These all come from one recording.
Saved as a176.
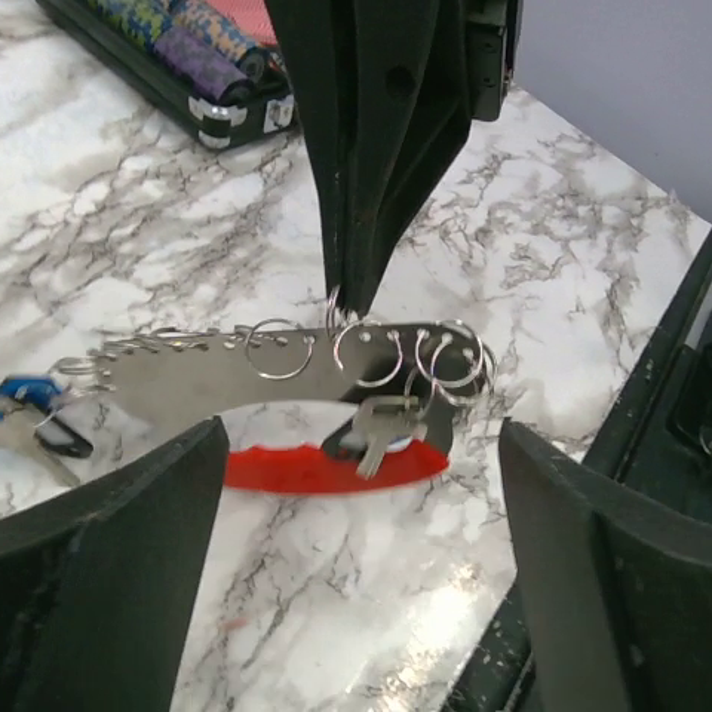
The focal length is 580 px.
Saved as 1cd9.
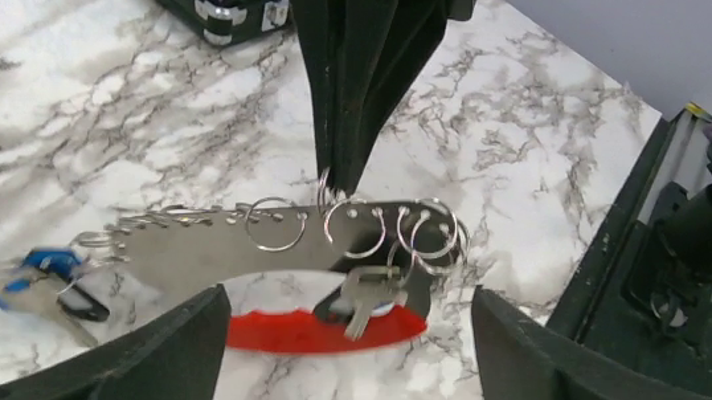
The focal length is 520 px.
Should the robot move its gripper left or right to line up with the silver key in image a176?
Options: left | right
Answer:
left
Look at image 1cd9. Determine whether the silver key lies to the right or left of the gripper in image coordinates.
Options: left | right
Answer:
left
